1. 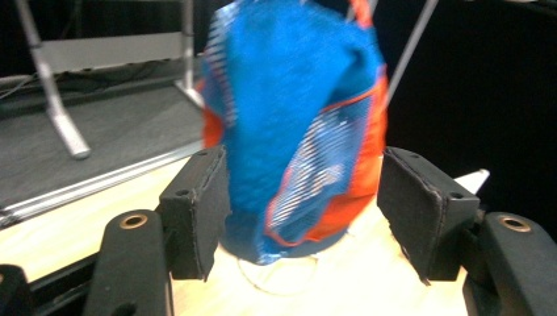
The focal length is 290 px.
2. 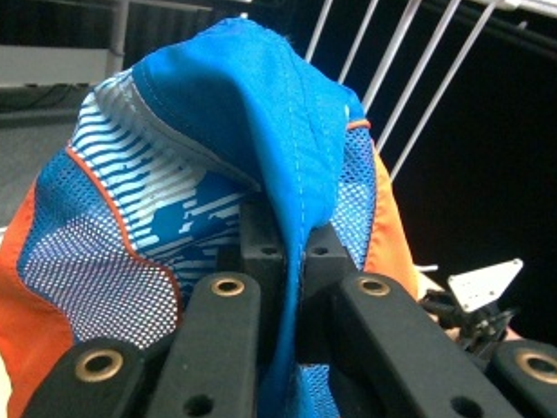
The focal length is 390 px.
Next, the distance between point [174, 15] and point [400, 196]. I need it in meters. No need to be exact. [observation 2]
Approx. 1.6 metres
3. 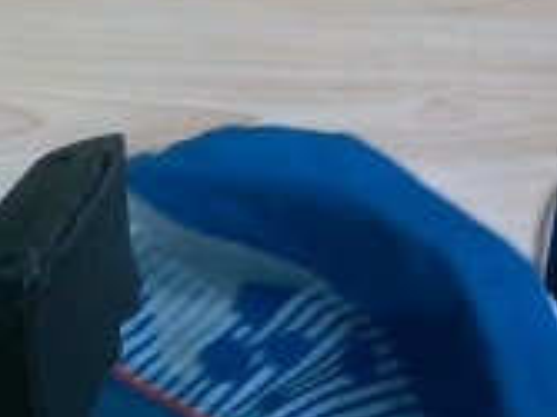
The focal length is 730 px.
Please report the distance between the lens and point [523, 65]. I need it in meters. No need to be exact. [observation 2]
Approx. 1.1 metres
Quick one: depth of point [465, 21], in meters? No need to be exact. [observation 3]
Approx. 0.3 metres
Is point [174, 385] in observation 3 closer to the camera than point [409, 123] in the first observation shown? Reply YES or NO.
YES
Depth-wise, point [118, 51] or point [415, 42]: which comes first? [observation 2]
Point [415, 42]
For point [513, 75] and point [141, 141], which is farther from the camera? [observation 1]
Point [141, 141]
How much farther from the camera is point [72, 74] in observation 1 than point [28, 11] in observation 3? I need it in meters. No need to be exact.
1.6 metres
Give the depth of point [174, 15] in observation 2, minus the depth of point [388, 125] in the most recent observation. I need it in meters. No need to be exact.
1.9 metres
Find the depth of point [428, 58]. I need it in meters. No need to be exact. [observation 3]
Approx. 0.3 metres
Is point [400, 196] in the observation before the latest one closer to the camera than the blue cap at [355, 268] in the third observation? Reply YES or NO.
NO
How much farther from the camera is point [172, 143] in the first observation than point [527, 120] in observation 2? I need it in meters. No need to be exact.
0.5 metres
